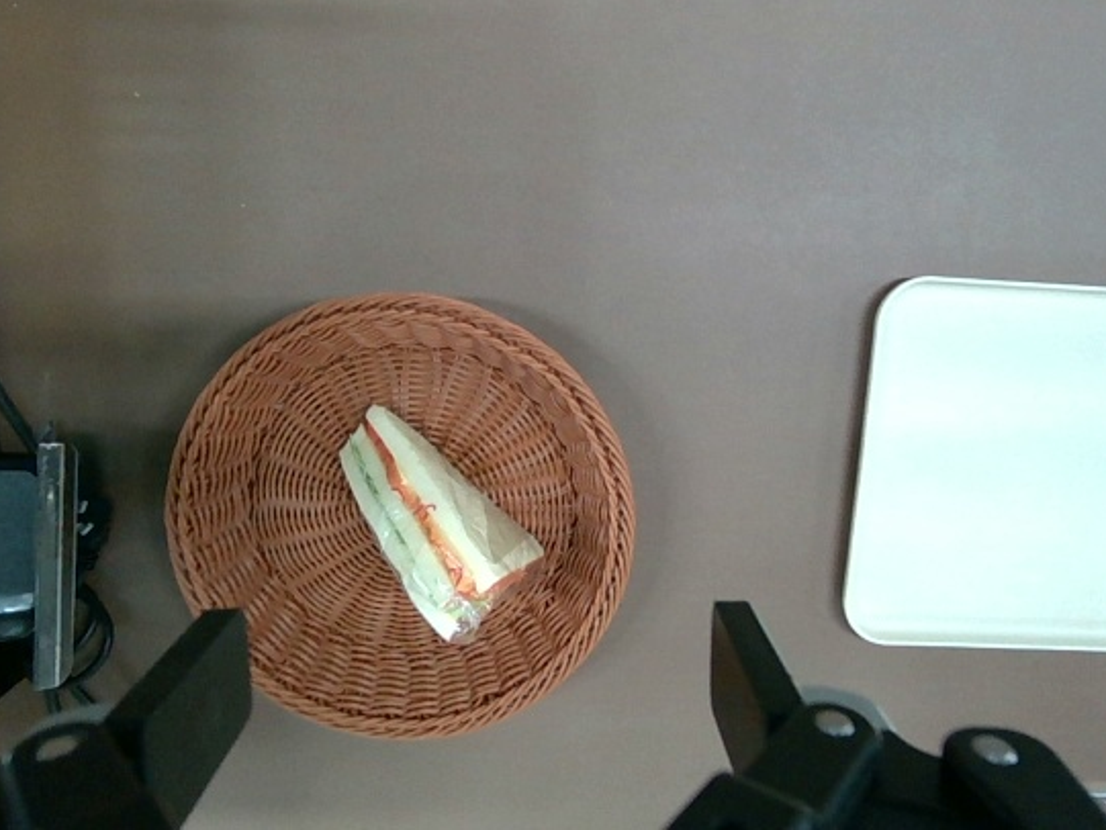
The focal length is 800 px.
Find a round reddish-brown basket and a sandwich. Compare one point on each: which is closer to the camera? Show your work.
Round reddish-brown basket: pixel (270, 440), depth ~ 52.8 cm
Sandwich: pixel (436, 524), depth ~ 45.0 cm
Depths: 45.0 < 52.8
Closer: sandwich
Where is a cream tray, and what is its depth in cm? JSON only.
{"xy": [1047, 463], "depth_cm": 56.2}
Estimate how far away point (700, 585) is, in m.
0.57
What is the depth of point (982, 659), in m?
0.59
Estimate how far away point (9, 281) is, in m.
0.52
